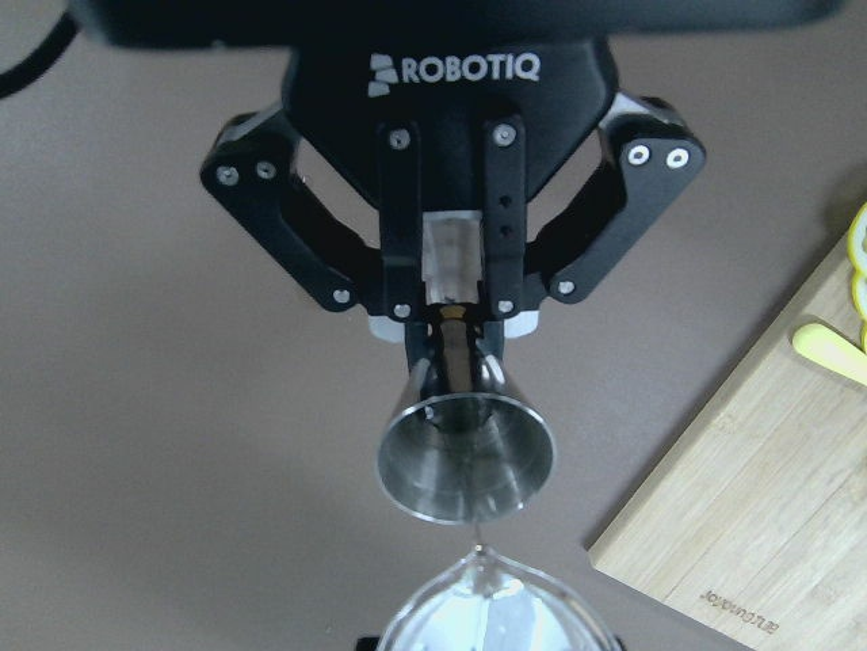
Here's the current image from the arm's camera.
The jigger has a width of 45 millimeters.
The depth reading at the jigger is 186 millimeters.
